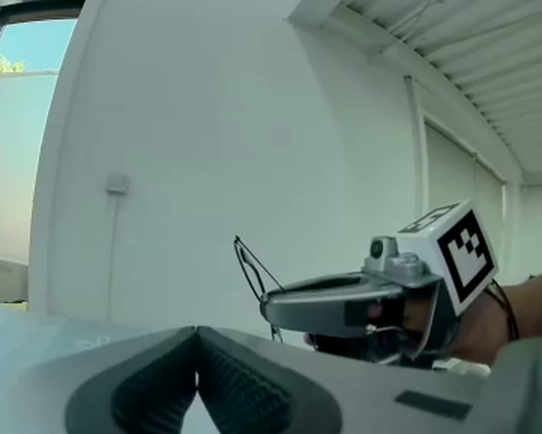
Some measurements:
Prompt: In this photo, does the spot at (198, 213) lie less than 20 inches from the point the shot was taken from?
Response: No.

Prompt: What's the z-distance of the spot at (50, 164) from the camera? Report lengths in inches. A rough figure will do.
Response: 25

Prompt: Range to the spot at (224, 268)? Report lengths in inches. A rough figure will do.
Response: 40

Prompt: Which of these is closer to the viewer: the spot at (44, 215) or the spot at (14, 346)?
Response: spot at (14, 346)

